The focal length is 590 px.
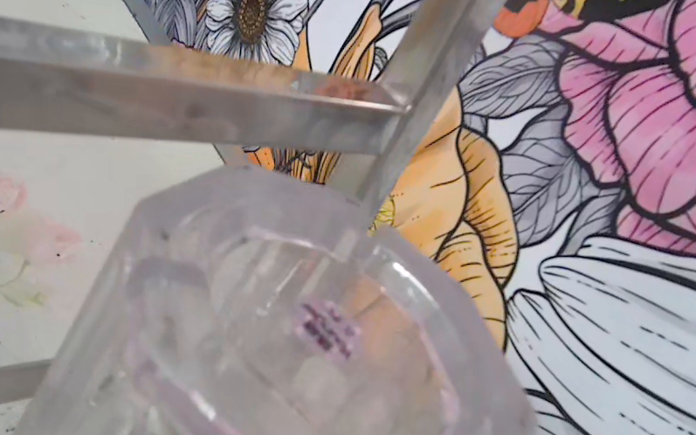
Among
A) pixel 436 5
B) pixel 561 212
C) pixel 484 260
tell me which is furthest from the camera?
pixel 484 260

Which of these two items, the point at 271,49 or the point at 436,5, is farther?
the point at 271,49

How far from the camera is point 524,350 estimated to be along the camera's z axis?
28.0 centimetres

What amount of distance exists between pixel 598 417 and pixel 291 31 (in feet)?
0.92

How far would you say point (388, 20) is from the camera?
1.116ft

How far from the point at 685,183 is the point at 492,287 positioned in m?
0.09

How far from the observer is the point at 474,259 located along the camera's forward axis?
0.30 metres

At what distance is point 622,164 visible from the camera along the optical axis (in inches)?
9.92

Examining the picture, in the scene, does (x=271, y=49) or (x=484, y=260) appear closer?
(x=484, y=260)

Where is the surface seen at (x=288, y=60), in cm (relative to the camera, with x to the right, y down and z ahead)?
(-4.4, -9.8, 40.4)

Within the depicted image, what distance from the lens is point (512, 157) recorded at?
0.28 meters

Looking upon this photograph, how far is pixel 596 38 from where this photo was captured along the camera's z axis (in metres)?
0.26

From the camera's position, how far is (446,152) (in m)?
0.31

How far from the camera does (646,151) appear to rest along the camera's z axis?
0.25m

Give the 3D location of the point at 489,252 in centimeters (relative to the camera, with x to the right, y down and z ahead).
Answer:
(6.4, 1.7, 29.3)

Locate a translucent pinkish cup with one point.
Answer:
[255,431]

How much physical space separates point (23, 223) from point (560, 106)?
9.65 inches

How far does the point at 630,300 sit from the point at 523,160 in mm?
72
